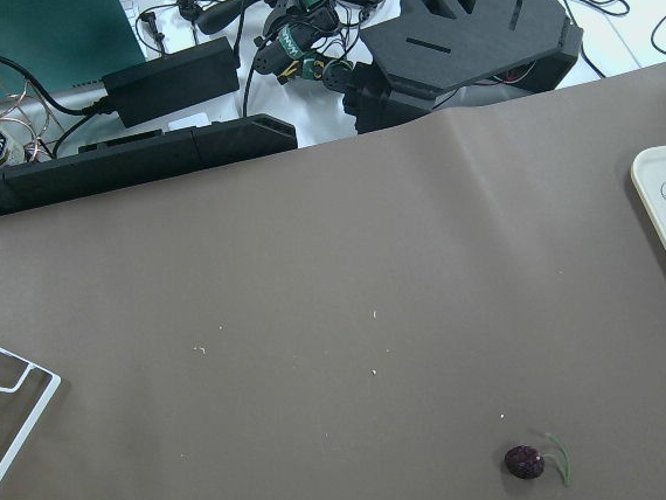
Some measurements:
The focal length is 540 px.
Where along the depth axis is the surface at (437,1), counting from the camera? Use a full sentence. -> The distance from the camera to the surface at (437,1) is 66.7 centimetres.
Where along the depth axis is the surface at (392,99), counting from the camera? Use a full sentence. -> The distance from the camera to the surface at (392,99) is 61.3 centimetres.
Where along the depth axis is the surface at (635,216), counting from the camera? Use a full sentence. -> The distance from the camera to the surface at (635,216) is 56.9 centimetres.
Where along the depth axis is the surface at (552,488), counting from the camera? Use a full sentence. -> The distance from the camera to the surface at (552,488) is 46.0 centimetres.
